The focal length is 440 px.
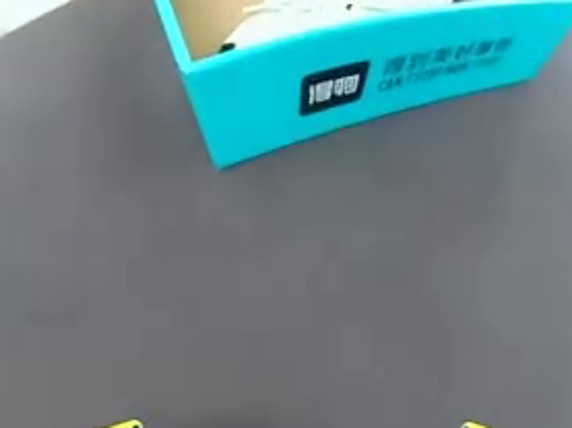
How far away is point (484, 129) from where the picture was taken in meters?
0.404

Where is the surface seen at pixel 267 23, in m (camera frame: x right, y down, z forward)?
(-0.017, -0.169, 0.359)

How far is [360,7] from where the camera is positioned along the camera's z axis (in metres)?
0.331

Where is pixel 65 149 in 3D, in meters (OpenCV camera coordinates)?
(-0.223, -0.071, 0.399)

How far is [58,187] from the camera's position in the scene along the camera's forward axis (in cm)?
38.5

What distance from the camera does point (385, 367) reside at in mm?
327

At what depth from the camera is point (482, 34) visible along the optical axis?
318mm

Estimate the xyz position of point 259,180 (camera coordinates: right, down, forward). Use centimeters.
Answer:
(-2.4, -2.9, 38.3)

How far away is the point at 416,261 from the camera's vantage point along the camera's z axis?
35.7 centimetres

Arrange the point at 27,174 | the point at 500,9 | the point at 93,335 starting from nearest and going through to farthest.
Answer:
the point at 500,9, the point at 93,335, the point at 27,174

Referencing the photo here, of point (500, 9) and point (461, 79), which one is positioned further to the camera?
point (461, 79)

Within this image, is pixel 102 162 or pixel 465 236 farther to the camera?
pixel 102 162

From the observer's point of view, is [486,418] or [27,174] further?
[27,174]

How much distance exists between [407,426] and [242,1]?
46.4cm

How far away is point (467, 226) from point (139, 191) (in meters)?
0.298

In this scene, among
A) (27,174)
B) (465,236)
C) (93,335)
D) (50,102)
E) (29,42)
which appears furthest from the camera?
(29,42)

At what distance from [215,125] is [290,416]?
232 millimetres

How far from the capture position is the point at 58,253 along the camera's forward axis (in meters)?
0.363

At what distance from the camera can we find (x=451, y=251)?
0.360 m

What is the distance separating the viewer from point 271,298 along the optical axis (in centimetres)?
34.7

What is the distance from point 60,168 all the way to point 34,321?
15.0 cm

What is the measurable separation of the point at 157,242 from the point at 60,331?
120 mm

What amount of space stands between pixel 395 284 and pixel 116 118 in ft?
1.015
